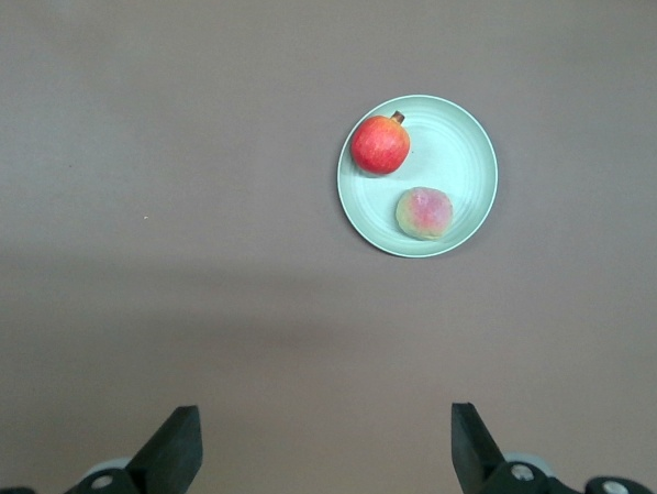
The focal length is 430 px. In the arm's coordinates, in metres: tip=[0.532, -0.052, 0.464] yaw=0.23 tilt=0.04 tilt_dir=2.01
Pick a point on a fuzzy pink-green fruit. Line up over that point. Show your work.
Fuzzy pink-green fruit: pixel (423, 211)
Spot straight below the gripper: (346, 273)
Gap right in the image ≈ 0.103 m
Gap up in the image ≈ 0.087 m
Image right, in the arm's axes = (cos(yaw), sin(yaw)) = (cos(0.23), sin(0.23)) = (0.974, 0.228)
Image up, in the arm's axes = (-sin(yaw), cos(yaw)) = (-0.228, 0.974)
Move = gap right * image right + gap up * image up = 0.103 * (0.974, 0.228) + 0.087 * (-0.228, 0.974) = (0.080, 0.108) m
Goal = tip + move = (0.532, -0.052) + (0.080, 0.108) = (0.612, 0.056) m
Length of the move = sqrt(0.080^2 + 0.108^2) = 0.134 m
Lined up already (within 0.02 m)? 0.134 >= 0.02, so no
